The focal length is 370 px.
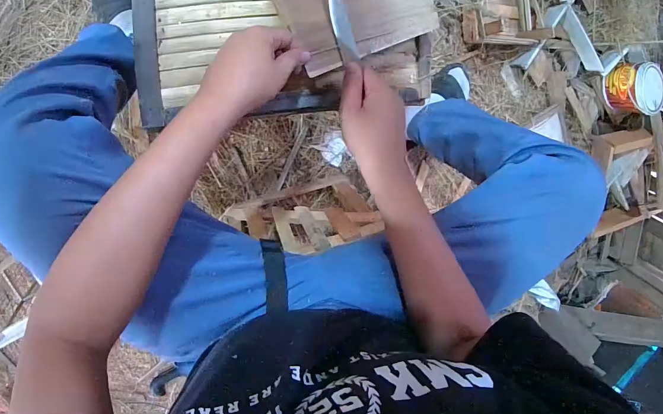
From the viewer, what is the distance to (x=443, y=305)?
0.39 meters

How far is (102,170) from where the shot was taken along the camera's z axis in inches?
11.81

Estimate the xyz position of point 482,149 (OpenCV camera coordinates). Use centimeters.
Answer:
(26.8, -9.7, 60.1)

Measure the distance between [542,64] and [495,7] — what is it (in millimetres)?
262

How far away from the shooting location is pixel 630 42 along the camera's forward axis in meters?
0.80

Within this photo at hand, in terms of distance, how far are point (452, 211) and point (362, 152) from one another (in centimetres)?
20.5

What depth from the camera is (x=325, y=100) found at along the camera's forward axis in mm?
449

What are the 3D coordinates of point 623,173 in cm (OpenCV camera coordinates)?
(113.1, -9.4, 107.8)

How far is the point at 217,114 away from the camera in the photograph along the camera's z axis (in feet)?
0.93

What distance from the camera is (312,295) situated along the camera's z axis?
44.0cm

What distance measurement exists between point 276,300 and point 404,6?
39.3 cm

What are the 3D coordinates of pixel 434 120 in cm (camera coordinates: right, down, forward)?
(21.8, -17.9, 73.0)

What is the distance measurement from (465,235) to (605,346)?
1452mm

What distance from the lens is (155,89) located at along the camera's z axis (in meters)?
0.38

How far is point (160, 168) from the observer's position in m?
0.26

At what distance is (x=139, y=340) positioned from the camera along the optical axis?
1.189ft
